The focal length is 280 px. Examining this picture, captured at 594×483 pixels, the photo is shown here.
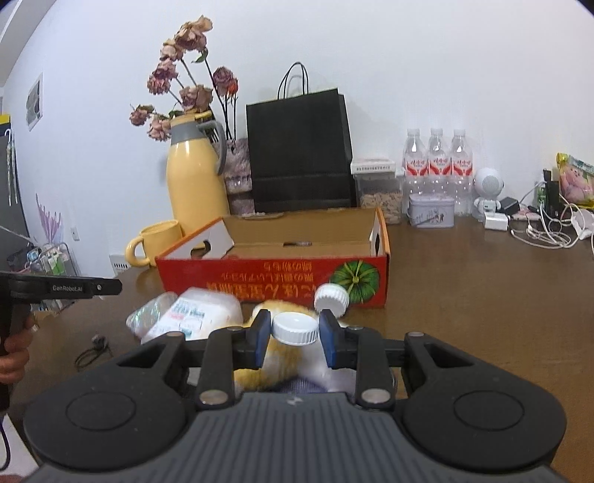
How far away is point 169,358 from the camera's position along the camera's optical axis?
7.0cm

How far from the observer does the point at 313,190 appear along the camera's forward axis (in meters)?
0.660

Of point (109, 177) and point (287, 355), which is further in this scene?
point (109, 177)

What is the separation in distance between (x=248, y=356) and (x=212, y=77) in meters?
0.659

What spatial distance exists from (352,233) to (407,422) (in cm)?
49.3

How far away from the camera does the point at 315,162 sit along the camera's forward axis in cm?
63.4

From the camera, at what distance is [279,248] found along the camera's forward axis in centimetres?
55.9

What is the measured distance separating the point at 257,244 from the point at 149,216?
2.276ft

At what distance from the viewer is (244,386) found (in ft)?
0.540

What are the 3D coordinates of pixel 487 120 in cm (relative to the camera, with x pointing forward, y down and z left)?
(54.2, -33.5, -50.1)

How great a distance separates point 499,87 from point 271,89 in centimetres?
64.4

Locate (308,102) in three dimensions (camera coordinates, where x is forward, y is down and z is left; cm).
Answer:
(58.6, -34.2, -2.8)

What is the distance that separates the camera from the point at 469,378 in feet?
0.180

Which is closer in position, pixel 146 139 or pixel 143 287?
pixel 143 287

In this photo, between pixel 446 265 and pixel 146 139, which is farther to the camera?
pixel 146 139

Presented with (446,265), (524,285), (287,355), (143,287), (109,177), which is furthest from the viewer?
(109,177)

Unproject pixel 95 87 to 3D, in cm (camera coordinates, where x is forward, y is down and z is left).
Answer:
(88.8, -76.6, 95.3)

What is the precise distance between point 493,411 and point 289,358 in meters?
0.164

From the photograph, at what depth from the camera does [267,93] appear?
707 mm

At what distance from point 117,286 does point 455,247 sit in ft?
1.725

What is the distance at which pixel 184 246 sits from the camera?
1.466ft

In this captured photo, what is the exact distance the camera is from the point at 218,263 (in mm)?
347

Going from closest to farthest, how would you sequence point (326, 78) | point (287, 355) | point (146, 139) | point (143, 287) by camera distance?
point (287, 355), point (143, 287), point (326, 78), point (146, 139)
